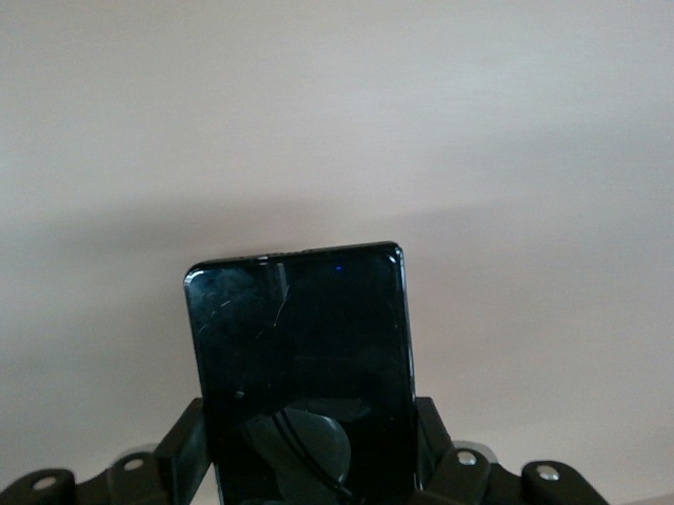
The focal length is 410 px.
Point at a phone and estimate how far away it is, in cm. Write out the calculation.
Pixel: (302, 347)
Edge pixels: (202, 392), (411, 370)
Apparent size = √((411 - 202)² + (392 - 370)²) = 210 px
Physical size ≈ 6.9 cm
Depth = focal length · physical size / apparent size = 410 · 6.9 / 210 = 13.5 cm
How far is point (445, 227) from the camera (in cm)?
25.2
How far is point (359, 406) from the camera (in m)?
0.133
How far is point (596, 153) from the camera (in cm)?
25.2
